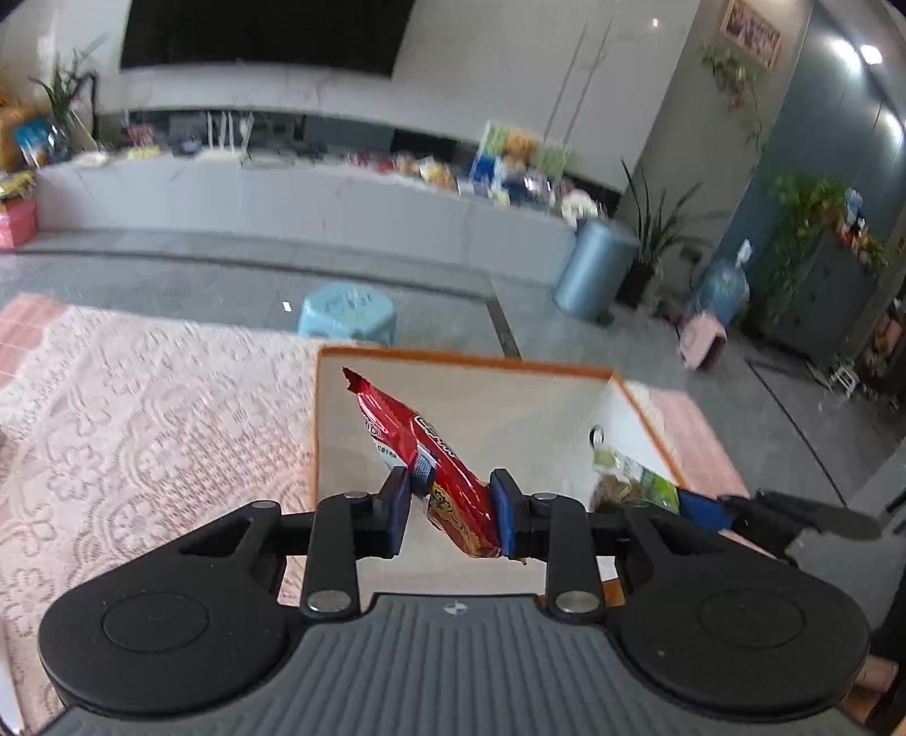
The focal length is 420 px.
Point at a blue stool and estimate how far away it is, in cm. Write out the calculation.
Location: (338, 310)
Opposite edges: (301, 306), (396, 317)
Apparent size = √((396 - 301)² + (317 - 306)²) = 96 px
True size ≈ 24.5 cm
Distance from the camera = focal length × true size / apparent size = 420 × 24.5 / 96 = 107.2 cm
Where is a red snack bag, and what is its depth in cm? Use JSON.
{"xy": [404, 438], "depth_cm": 14.7}
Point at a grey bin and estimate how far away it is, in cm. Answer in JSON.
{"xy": [605, 251], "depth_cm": 151.6}
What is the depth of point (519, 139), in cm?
157.1
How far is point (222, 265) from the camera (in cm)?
131.0
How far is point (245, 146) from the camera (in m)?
1.370
